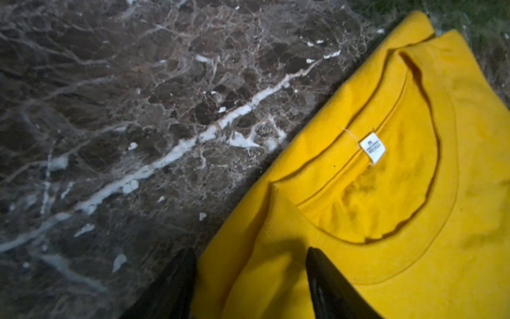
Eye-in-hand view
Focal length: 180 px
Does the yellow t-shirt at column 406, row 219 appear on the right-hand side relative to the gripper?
yes
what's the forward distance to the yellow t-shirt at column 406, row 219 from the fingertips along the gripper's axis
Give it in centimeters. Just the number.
2.5
